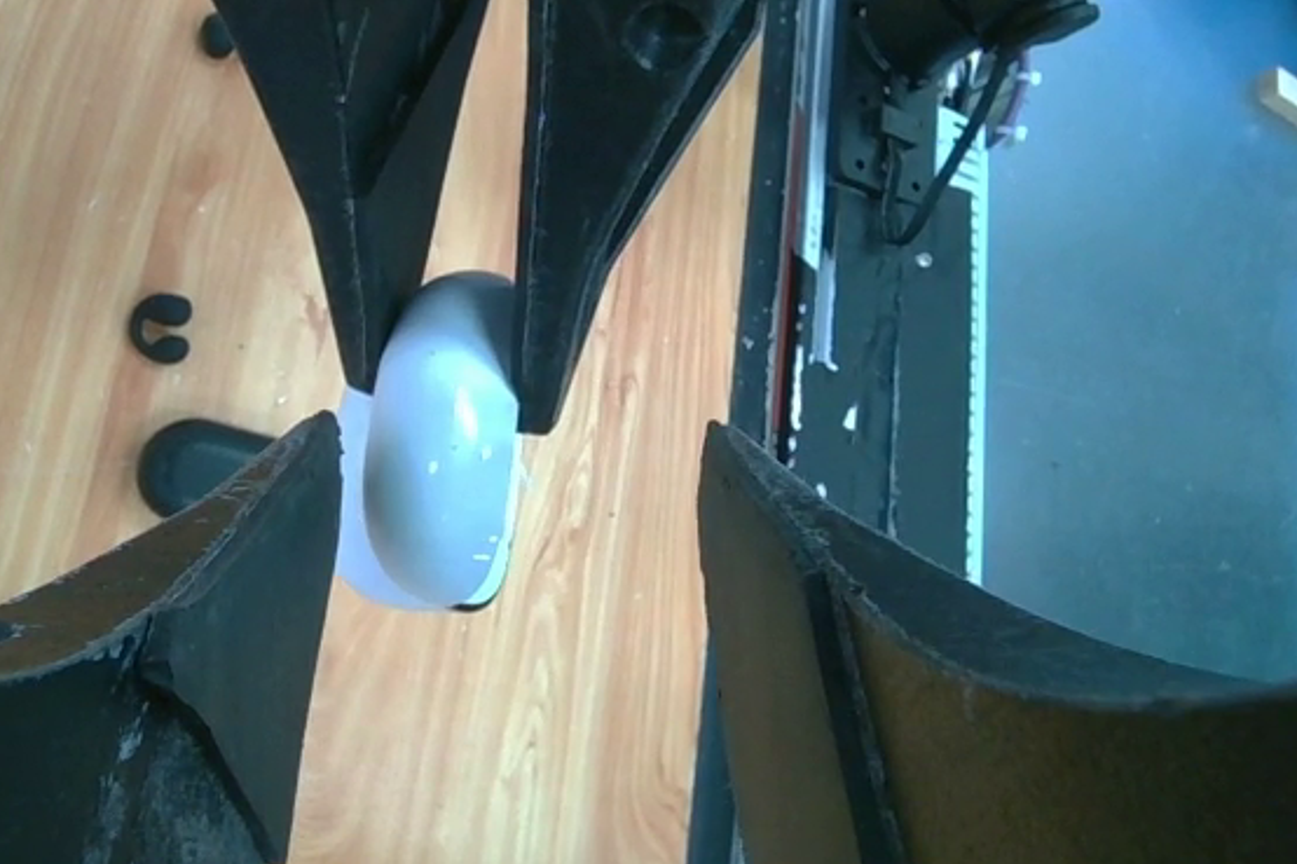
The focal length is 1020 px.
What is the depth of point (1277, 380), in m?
0.69
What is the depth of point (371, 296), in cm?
14.8
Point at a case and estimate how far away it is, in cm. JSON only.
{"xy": [443, 441], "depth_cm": 14.5}
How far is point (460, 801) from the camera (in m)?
0.40
